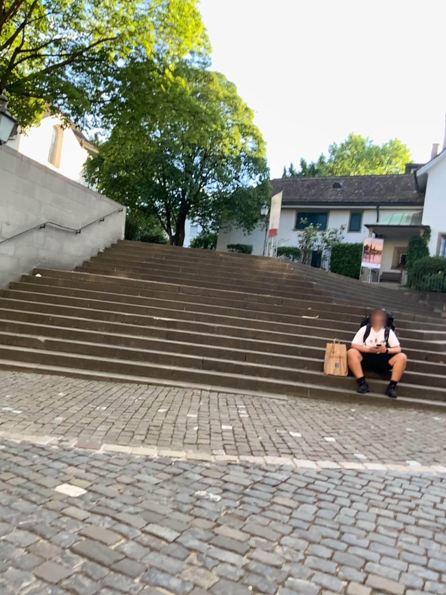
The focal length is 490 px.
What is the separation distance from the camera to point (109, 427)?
14.1 feet

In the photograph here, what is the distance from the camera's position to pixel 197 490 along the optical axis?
317 centimetres

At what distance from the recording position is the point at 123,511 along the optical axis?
2.75 m

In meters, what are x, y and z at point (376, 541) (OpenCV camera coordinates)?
(0.84, 1.36, 2.67)

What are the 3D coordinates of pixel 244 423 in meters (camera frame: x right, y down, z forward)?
(0.21, 1.30, 4.84)

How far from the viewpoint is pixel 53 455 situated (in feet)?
11.5

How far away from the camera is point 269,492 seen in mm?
3234

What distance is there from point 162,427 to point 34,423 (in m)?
1.10

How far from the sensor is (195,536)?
2518mm

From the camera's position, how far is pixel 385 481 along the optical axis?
3.65 metres

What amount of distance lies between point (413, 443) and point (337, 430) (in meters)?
0.71

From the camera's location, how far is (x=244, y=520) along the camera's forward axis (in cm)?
277

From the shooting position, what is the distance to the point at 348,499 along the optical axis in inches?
127

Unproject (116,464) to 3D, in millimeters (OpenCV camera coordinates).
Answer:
(-750, 1230, 3473)
